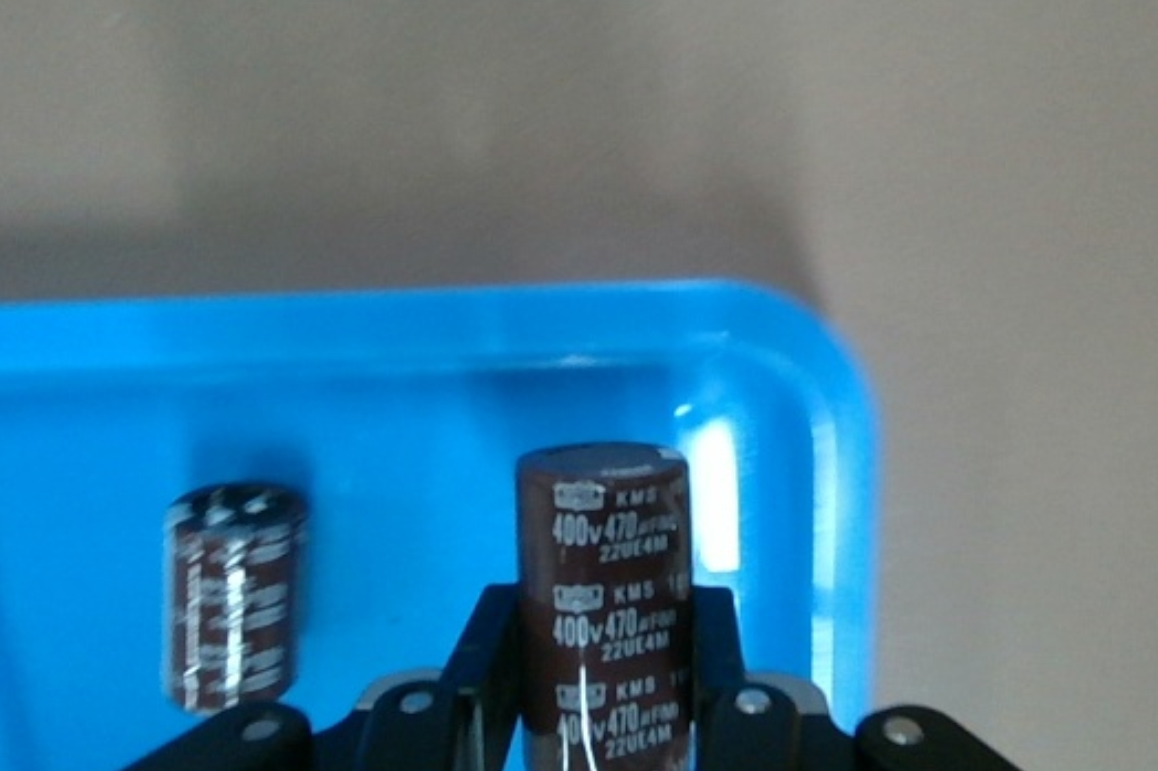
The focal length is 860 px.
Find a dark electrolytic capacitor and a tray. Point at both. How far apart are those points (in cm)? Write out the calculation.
Dark electrolytic capacitor: at (604, 520), depth ≈ 13.6 cm
Tray: at (394, 405), depth ≈ 20.7 cm
Gap across the image ≈ 5.7 cm
Depth gap = 20.7 - 13.6 = 7.1 cm
Total distance = √(gap across the image² + depth gap²) = √(5.7² + 7.1²) = 9.1 cm
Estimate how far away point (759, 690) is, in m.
0.120
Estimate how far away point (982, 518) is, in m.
0.220
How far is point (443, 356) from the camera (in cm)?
17.4
